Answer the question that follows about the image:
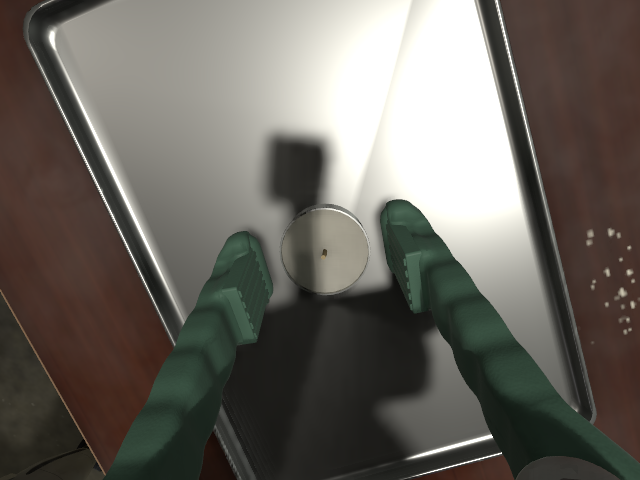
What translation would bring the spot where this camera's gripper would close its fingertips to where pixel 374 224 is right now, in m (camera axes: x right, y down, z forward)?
(0.023, -0.012, 0.008)

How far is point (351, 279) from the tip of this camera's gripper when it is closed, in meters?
0.017

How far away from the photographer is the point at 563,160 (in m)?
0.178

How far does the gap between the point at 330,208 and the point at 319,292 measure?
37 mm

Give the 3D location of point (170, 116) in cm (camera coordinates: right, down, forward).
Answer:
(-6.5, -5.3, 17.6)

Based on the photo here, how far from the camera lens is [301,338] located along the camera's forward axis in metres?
0.199

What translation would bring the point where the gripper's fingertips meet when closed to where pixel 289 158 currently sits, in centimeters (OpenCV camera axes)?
(-1.5, -4.1, 0.2)

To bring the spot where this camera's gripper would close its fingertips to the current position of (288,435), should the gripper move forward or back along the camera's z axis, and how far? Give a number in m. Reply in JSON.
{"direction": "forward", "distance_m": 0.036}

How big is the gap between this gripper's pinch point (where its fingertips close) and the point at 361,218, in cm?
2.4

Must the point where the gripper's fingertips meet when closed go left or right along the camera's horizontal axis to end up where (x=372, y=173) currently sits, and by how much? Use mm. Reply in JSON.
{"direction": "right", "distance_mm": 21}

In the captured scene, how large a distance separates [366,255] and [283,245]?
3.5cm

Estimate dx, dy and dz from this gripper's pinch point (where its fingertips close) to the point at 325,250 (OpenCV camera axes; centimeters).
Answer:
(0.0, -0.1, -0.5)

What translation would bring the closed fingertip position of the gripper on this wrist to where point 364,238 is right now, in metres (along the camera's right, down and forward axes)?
(0.017, -0.006, -0.006)

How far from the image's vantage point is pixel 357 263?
17.4cm

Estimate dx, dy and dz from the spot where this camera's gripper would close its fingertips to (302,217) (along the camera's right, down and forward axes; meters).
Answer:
(-0.009, -0.014, -0.007)

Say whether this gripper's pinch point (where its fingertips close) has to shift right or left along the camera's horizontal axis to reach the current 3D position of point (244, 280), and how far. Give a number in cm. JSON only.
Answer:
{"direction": "left", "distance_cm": 2.9}

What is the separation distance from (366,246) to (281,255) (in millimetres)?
36

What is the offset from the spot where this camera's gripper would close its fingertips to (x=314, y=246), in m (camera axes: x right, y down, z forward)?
(-0.004, -0.002, -0.003)

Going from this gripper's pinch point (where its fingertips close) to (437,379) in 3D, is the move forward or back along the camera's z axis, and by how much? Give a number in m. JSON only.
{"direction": "forward", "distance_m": 0.025}

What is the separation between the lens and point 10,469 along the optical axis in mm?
1145
